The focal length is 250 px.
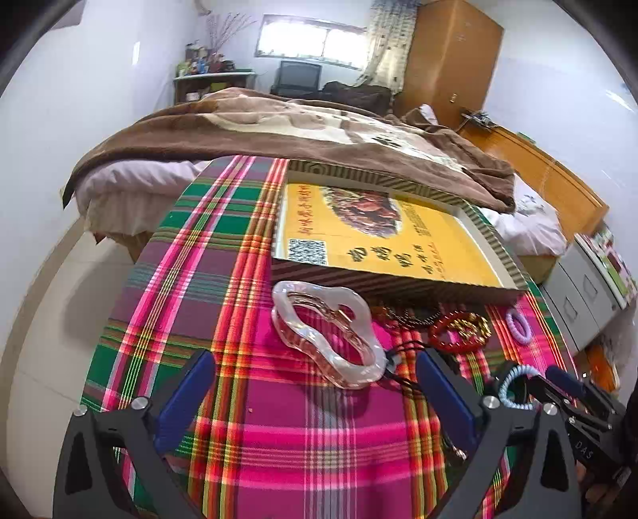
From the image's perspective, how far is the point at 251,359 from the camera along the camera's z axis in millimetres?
162

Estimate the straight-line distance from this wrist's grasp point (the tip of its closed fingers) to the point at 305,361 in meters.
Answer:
0.047

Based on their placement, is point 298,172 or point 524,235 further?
point 524,235

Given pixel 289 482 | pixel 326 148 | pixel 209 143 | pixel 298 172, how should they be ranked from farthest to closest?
pixel 326 148
pixel 209 143
pixel 298 172
pixel 289 482

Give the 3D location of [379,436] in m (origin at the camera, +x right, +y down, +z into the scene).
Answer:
(0.042, 0.106, 0.137)

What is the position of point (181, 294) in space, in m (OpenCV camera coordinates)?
(-0.115, 0.013, 0.187)

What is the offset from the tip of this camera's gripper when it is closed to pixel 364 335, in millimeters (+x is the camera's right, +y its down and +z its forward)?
(33, 3, 29)

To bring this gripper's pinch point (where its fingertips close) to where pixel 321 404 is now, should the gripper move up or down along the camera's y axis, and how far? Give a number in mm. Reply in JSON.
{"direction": "down", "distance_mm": 49}

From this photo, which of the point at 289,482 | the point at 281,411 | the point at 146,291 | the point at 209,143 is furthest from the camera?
the point at 209,143

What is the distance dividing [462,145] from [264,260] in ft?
5.346

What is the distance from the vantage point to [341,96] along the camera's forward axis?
1.787 metres

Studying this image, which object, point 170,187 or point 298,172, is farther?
point 170,187

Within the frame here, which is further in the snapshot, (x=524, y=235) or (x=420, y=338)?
(x=524, y=235)

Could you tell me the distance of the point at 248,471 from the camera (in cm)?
10.9

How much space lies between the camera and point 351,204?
334 millimetres

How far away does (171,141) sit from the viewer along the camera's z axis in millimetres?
452

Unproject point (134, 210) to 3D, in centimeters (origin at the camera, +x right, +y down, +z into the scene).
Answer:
(-40.4, -15.3, 42.1)

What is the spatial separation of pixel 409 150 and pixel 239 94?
1.137m

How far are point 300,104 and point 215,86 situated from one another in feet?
3.643

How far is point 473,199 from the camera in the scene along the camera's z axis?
0.692 m

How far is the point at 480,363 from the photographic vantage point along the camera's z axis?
19.0 cm

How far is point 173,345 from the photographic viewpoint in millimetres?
155

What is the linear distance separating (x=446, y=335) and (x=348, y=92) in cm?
238.8

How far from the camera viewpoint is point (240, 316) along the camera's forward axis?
185mm

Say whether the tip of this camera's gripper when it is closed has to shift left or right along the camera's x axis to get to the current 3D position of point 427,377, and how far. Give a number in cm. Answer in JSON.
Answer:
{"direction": "right", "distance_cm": 5.0}

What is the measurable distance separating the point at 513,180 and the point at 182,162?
143.9 centimetres

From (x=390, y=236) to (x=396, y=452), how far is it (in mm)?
241
